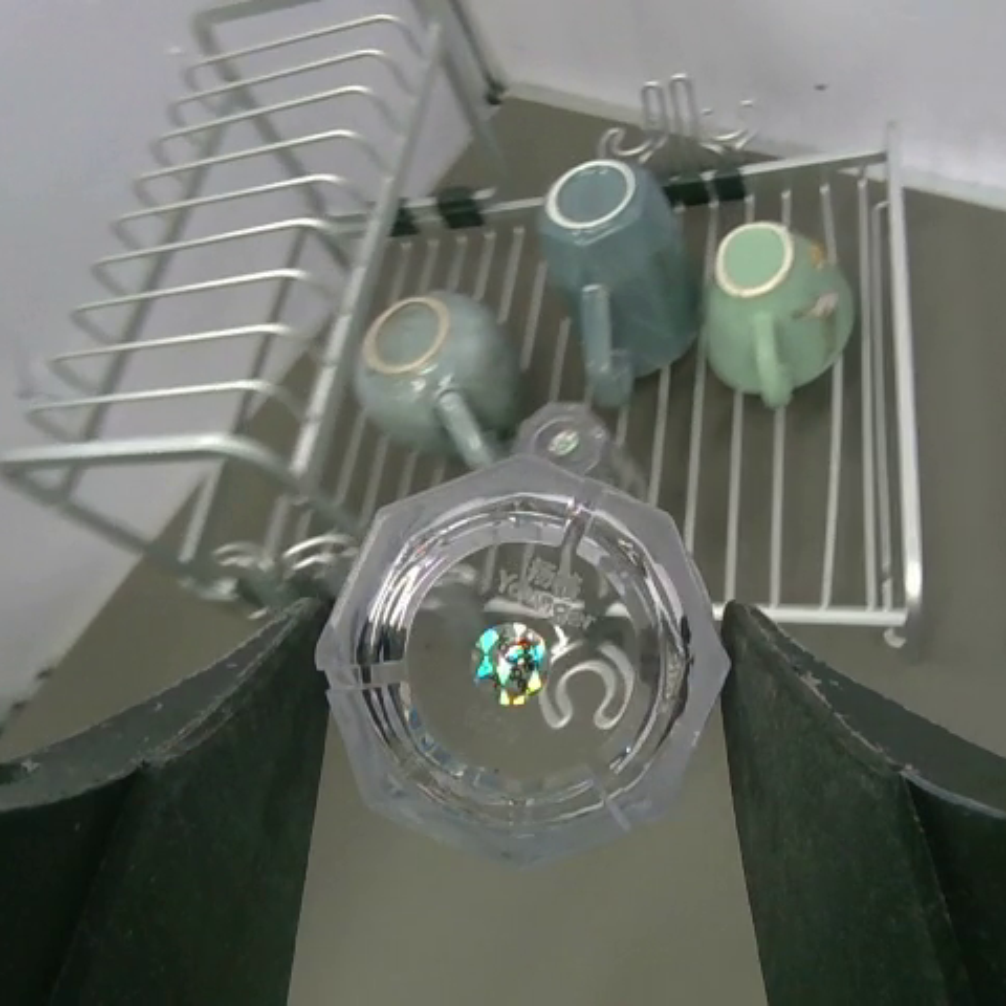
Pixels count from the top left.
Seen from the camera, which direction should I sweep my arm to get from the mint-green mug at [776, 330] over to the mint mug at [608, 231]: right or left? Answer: left
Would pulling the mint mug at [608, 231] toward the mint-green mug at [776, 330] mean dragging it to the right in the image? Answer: yes
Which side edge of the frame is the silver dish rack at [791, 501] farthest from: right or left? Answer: left
